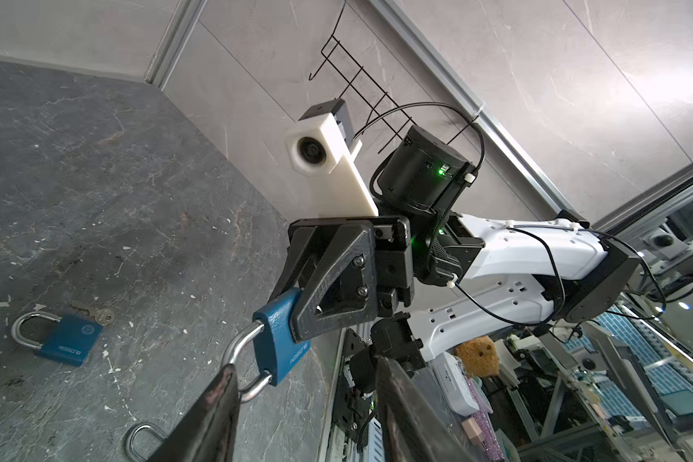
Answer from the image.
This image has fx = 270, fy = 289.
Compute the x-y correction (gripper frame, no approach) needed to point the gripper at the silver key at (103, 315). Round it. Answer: It's 22 cm left and 12 cm down in the gripper's frame.
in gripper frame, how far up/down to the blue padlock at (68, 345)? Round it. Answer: Move 11 cm down.
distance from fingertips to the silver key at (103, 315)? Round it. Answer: I'd put it at 30 cm.
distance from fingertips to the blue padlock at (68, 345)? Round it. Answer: I'd put it at 27 cm.
